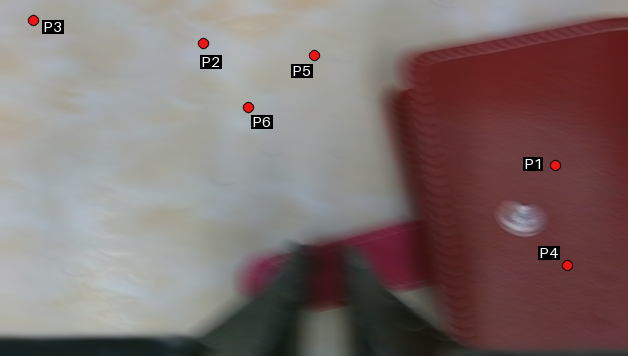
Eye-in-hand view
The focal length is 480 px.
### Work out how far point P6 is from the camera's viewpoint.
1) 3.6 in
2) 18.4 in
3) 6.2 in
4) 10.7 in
3)

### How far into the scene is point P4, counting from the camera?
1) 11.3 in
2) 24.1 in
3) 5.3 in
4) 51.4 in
3)

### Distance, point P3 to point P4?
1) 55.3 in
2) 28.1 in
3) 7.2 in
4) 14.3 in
3)

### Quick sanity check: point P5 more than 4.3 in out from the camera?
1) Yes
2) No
1)

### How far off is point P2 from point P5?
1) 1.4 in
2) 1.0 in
1)

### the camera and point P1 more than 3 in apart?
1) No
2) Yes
2)

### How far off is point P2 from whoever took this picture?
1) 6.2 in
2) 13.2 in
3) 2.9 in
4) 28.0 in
1)

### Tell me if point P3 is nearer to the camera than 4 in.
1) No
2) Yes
1)

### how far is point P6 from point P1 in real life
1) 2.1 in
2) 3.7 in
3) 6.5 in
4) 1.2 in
2)

